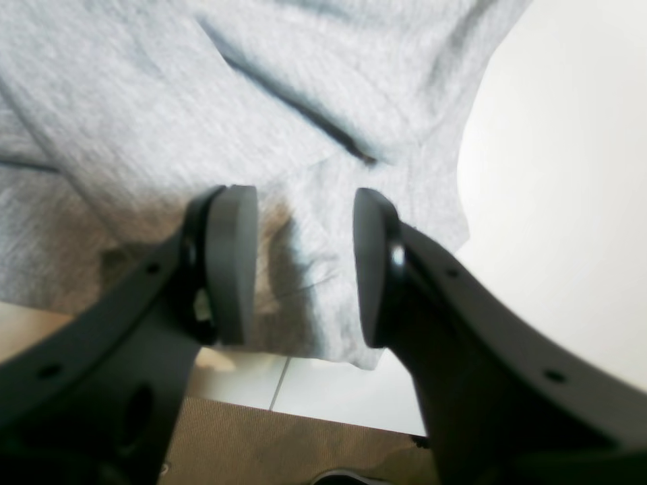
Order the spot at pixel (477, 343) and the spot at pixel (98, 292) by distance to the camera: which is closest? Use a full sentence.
Looking at the spot at pixel (477, 343) and the spot at pixel (98, 292), what sits nearer the lens is the spot at pixel (477, 343).
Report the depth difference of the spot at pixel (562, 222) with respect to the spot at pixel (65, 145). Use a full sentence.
Subtracting the depth of the spot at pixel (65, 145) from that of the spot at pixel (562, 222) gives 8.1 cm.
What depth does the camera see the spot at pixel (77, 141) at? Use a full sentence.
In camera coordinates, the spot at pixel (77, 141) has a depth of 12.7 cm.
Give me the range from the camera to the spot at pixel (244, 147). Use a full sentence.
As far as I can tell, the spot at pixel (244, 147) is 14.8 cm from the camera.
